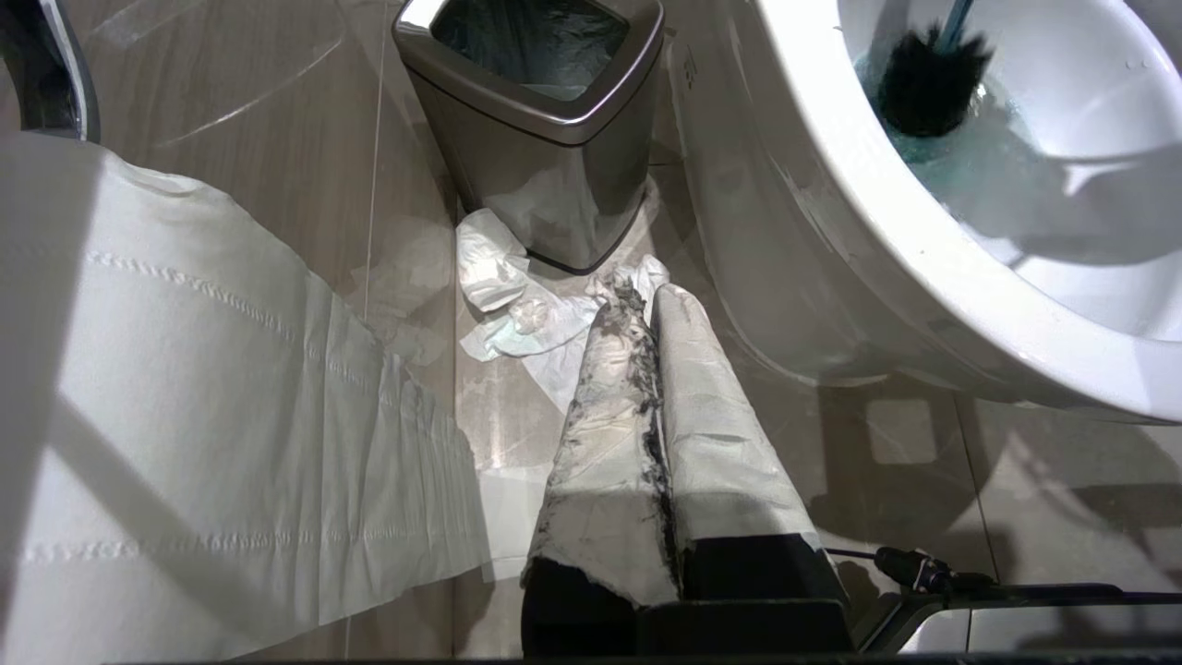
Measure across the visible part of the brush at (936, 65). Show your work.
Actual size ≈ 8.4 cm
Edges: (895, 47), (978, 85)
Size in pixels = √((978 - 895)² + (85 - 47)²) = 91 px
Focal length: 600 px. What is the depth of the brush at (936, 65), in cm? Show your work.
Distance = focal length · actual size / size in pixels = 600 · 8.4 / 91 = 55.4 cm
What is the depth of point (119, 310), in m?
0.114
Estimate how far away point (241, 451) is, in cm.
13.8
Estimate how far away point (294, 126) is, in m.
0.397
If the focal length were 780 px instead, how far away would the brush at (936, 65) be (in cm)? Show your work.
Distance = focal length · actual size / size in pixels = 780 · 8.4 / 91 = 72.0 cm
